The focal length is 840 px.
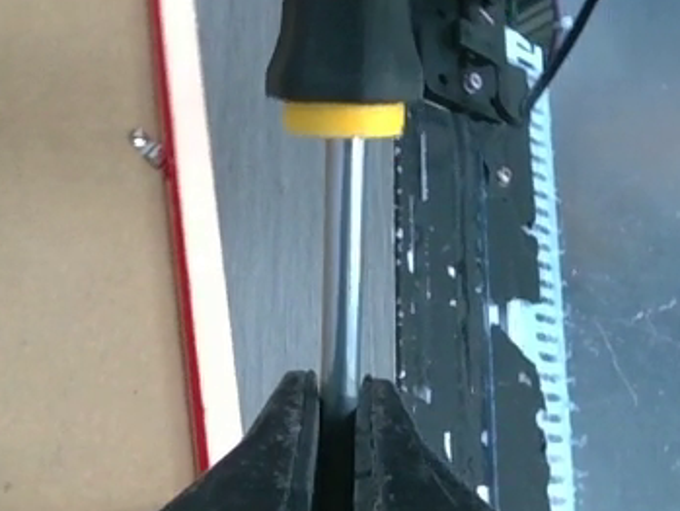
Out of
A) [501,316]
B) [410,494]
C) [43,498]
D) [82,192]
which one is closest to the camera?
[410,494]

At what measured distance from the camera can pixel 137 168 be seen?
326 mm

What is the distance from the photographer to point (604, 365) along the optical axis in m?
0.50

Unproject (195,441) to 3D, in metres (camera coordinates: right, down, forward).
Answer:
(-0.054, 0.070, 0.312)

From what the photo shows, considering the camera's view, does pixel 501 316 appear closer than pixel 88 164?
No

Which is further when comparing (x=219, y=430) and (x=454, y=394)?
(x=454, y=394)

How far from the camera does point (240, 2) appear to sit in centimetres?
39.0

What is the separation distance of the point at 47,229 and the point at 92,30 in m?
0.08

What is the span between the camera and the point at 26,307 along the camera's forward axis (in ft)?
0.93

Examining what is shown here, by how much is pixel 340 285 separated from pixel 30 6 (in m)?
0.24

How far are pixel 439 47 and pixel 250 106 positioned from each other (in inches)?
5.23

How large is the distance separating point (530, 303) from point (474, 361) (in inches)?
2.40

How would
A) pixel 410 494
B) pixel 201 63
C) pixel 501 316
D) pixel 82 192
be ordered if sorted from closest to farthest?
1. pixel 410 494
2. pixel 82 192
3. pixel 201 63
4. pixel 501 316

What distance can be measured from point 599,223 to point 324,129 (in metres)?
0.45

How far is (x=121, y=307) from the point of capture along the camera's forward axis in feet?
1.01

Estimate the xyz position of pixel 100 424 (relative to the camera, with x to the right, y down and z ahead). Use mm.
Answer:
(-83, 59, 291)

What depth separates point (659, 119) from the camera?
616 mm

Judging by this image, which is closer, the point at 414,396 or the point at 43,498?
the point at 43,498

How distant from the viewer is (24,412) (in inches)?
10.84

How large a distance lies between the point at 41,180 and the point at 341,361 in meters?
0.21

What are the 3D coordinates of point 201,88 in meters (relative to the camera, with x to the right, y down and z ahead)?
(-0.056, -0.068, 0.347)

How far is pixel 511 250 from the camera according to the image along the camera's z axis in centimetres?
47.0

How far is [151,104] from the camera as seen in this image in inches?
13.30
